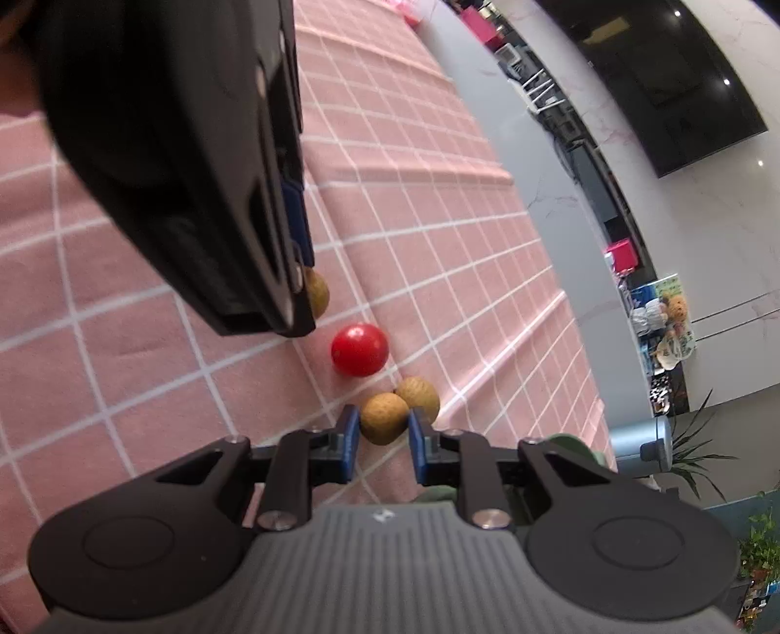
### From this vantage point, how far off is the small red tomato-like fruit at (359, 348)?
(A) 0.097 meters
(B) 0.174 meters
(B)

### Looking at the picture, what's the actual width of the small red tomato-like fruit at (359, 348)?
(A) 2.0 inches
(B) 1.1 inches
(B)

